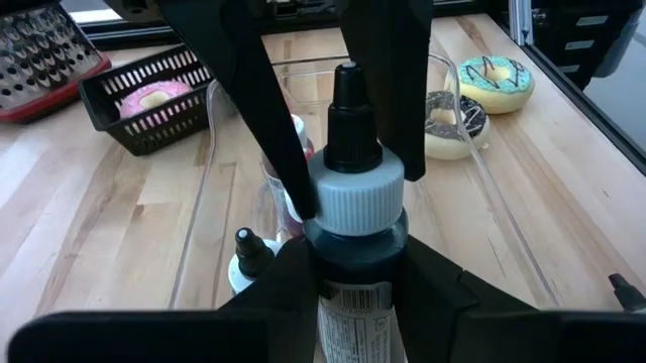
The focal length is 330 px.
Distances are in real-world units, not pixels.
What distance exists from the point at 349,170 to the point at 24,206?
368 millimetres

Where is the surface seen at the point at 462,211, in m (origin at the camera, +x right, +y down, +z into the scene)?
(0.113, 0.022, 0.270)

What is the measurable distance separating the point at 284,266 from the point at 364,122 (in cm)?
3.9

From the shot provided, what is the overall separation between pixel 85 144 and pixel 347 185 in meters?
0.40

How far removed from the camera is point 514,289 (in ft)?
0.73

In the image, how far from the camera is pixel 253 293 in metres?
0.06

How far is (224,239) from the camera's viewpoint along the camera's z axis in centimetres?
26.7

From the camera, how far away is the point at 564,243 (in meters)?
0.24

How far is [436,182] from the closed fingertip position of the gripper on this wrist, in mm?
204

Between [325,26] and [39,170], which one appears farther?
[325,26]

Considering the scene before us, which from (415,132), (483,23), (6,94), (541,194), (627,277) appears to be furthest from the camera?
(483,23)

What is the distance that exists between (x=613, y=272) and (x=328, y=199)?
25.6 cm

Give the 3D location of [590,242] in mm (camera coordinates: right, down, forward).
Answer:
(199, 44, 243)

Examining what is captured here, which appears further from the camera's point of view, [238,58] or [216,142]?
[216,142]

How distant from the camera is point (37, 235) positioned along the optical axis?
0.28 m

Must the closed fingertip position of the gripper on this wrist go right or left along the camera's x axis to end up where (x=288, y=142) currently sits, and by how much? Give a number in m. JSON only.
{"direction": "left", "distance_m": 0.019}

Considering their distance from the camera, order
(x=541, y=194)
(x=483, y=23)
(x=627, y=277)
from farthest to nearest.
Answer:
(x=483, y=23) → (x=541, y=194) → (x=627, y=277)

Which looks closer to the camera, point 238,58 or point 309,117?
point 238,58

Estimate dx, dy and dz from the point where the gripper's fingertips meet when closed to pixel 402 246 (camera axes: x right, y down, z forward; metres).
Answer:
(0.010, -0.002, -0.022)

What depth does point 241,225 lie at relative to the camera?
0.28 metres

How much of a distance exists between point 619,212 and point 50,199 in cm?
50.0

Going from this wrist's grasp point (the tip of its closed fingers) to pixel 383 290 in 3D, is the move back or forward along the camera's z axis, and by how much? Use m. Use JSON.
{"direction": "back", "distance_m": 0.021}

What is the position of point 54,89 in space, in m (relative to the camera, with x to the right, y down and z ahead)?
(-0.333, -0.117, 0.395)

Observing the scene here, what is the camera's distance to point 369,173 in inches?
3.12

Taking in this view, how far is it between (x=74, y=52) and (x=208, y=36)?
46.9 cm

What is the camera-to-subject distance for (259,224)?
10.81 inches

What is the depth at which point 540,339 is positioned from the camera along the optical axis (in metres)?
0.04
